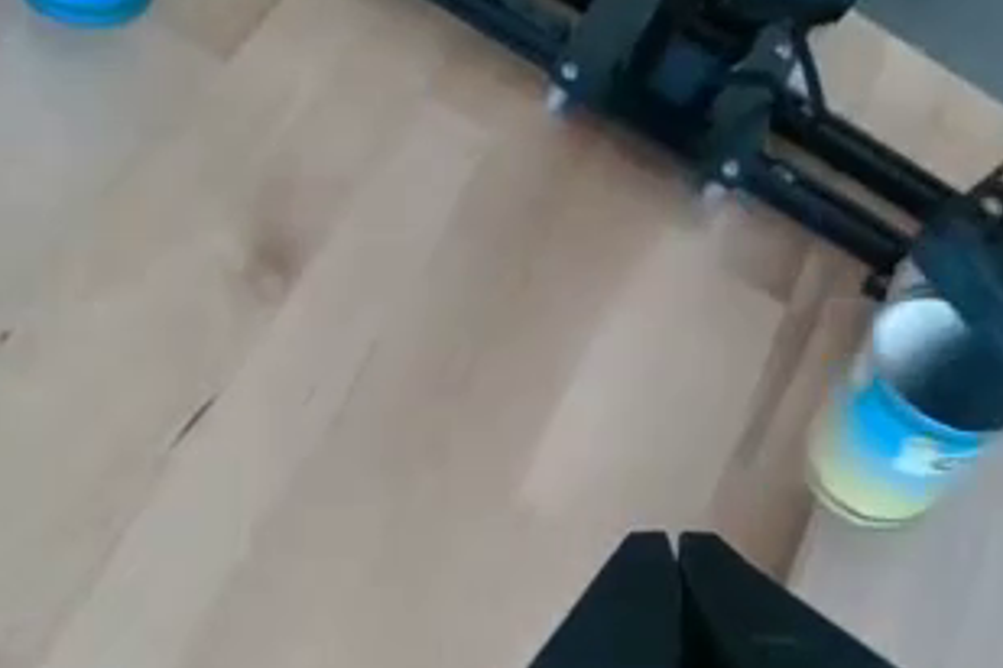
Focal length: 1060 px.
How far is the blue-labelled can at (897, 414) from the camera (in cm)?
42.3
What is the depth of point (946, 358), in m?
0.386
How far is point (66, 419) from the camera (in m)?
0.455
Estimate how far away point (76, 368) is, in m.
0.465
